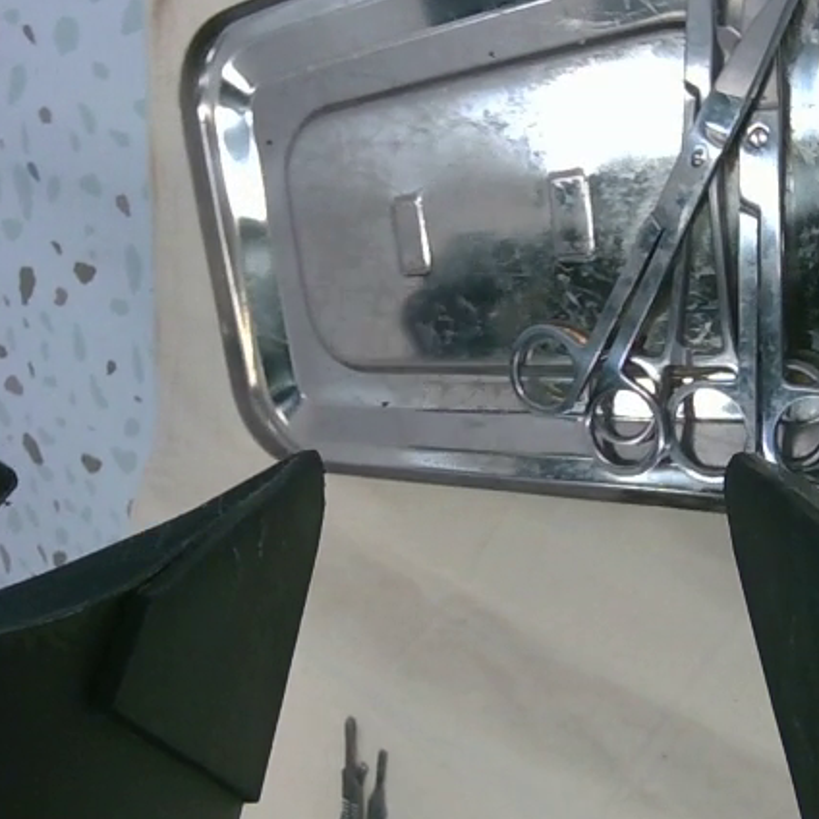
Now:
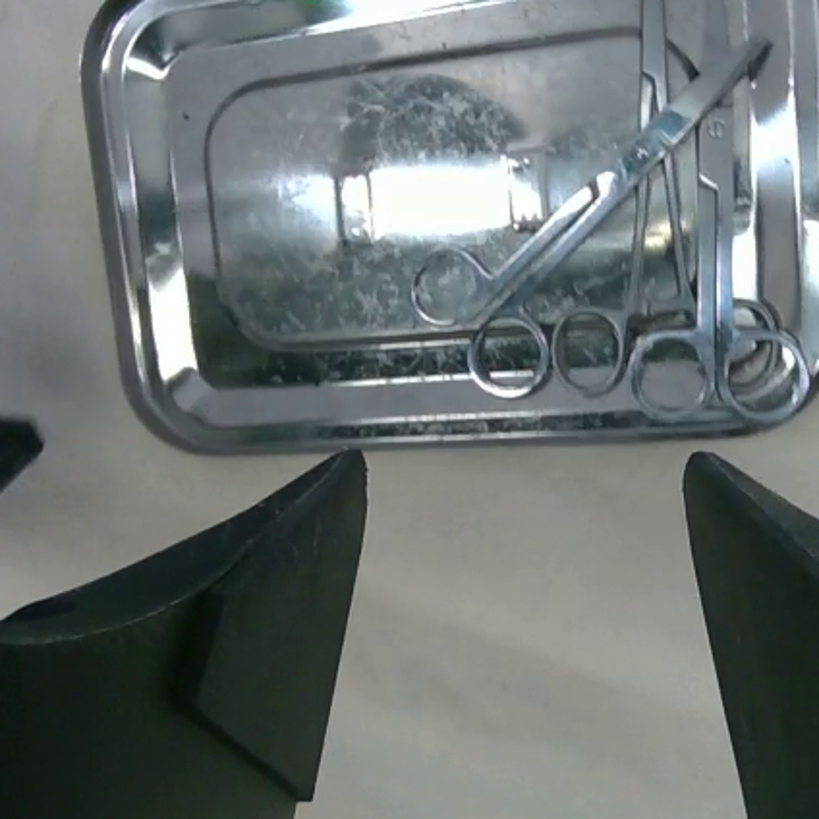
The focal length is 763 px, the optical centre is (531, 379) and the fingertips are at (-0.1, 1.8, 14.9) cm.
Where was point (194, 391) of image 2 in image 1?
[295, 405]
